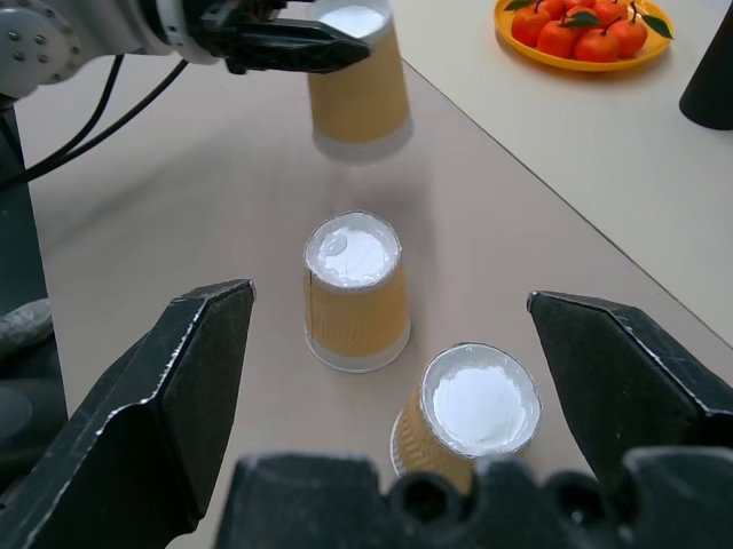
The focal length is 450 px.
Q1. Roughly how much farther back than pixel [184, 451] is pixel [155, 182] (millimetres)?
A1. The front-to-back separation from pixel [184, 451] back to pixel [155, 182] is 338 mm.

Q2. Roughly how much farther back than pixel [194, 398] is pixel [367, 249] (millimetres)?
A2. The front-to-back separation from pixel [194, 398] back to pixel [367, 249] is 181 mm.

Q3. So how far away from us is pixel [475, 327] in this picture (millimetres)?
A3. From the viewpoint of this photo, pixel [475, 327] is 307 mm away.

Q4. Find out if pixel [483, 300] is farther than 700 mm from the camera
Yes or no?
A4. No.

